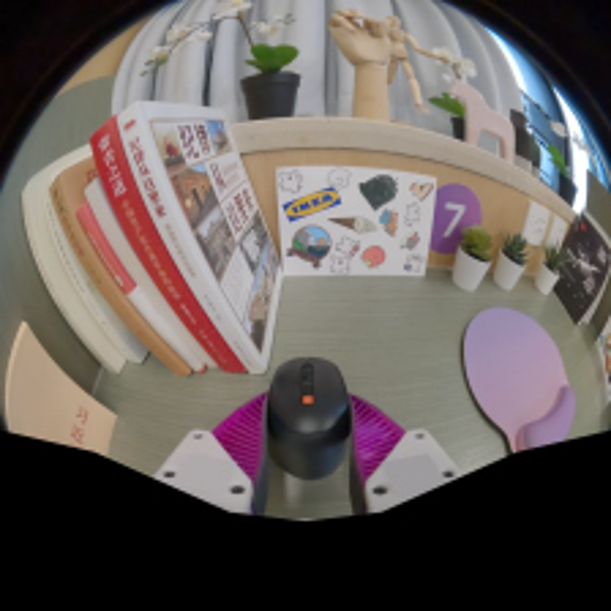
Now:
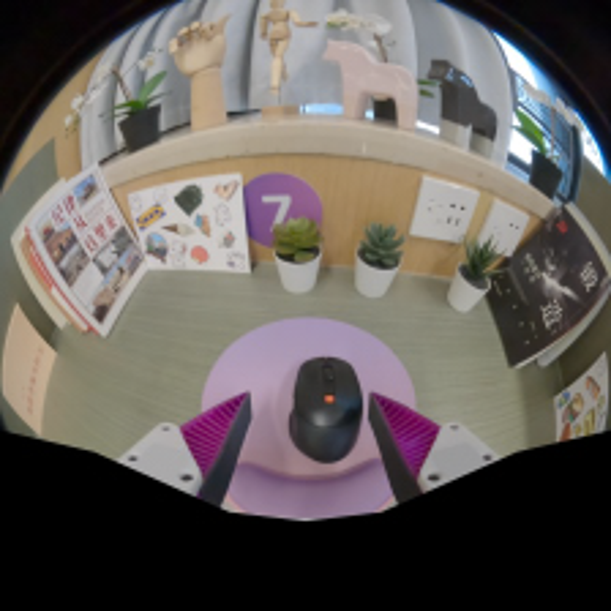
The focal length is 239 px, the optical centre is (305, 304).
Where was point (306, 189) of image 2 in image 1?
[476, 202]
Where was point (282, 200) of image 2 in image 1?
[459, 209]
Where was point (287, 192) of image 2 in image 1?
[464, 203]
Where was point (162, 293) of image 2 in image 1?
[335, 302]
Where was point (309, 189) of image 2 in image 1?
[478, 202]
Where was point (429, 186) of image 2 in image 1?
[533, 208]
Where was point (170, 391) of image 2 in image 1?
[435, 406]
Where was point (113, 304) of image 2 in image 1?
[267, 320]
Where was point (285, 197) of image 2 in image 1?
[462, 207]
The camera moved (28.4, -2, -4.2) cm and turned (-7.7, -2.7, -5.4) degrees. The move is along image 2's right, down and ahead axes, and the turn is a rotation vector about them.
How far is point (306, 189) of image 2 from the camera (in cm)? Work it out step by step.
Match in image 1: (476, 202)
Lens distortion: too large to triangulate
Depth by eye ≈ 27.3 cm
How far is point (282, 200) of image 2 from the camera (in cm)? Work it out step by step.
Match in image 1: (459, 209)
Lens distortion: too large to triangulate
Depth by eye ≈ 28.8 cm
